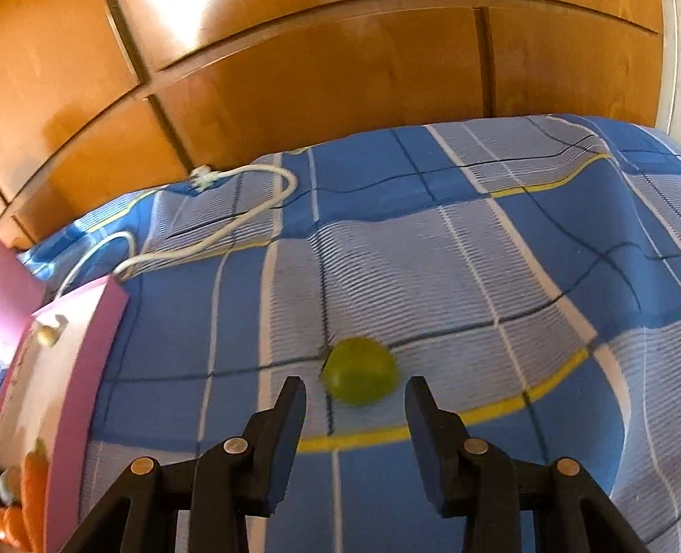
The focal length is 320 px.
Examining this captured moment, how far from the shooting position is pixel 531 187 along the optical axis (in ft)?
0.724

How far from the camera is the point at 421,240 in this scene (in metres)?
0.208

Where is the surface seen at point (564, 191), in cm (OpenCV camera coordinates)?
(17.9, -7.2, 20.7)

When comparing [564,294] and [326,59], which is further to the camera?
[326,59]

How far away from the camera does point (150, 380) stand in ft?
0.605

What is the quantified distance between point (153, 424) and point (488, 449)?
188 millimetres

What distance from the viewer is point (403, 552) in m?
0.091

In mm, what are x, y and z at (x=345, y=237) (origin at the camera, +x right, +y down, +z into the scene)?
(4, -28, 226)

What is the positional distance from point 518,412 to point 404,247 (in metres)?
0.125

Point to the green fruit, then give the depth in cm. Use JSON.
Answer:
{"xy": [358, 370], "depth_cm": 13.3}

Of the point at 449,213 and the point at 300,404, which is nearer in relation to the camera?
the point at 300,404

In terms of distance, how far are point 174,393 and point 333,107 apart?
0.324 meters

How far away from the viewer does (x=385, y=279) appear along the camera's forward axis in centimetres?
19.3

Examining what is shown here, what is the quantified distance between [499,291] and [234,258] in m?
0.187

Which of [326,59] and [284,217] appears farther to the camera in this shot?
[326,59]

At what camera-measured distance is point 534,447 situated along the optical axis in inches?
4.15

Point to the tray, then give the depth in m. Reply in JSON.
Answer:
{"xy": [85, 378], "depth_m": 0.173}

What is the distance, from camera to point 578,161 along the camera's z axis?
0.221 metres

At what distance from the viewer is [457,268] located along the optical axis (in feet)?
0.610

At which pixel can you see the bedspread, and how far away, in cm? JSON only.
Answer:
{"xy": [465, 274], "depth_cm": 18.1}
